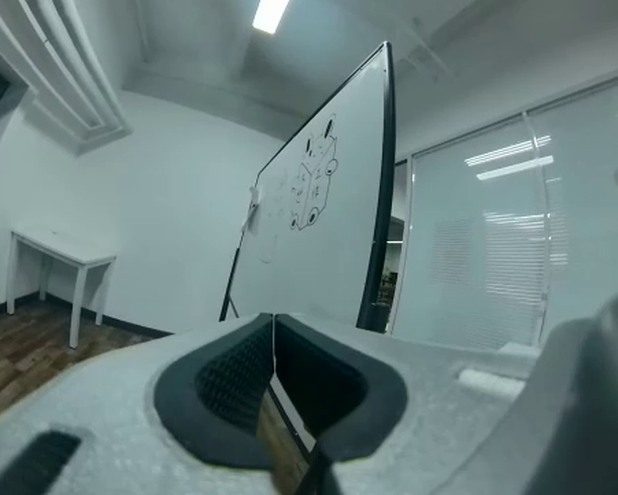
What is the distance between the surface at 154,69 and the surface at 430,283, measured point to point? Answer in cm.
387.9

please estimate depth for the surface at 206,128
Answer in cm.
190.4

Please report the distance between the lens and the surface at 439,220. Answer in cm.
168.3

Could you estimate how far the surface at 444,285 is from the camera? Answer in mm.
1552

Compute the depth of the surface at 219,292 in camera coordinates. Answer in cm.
207.3

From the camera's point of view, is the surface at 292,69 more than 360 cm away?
No

